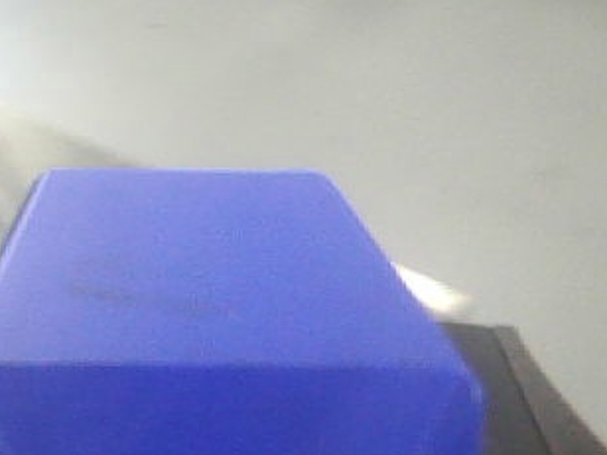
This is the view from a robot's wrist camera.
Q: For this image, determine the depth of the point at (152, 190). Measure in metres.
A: 0.115 m
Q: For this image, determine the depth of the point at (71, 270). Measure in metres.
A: 0.092 m
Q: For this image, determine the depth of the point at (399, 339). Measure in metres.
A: 0.085 m
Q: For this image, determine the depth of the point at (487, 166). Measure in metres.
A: 1.913 m
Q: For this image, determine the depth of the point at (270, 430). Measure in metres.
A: 0.075 m
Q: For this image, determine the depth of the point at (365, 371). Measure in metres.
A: 0.079 m
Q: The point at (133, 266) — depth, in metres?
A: 0.094 m
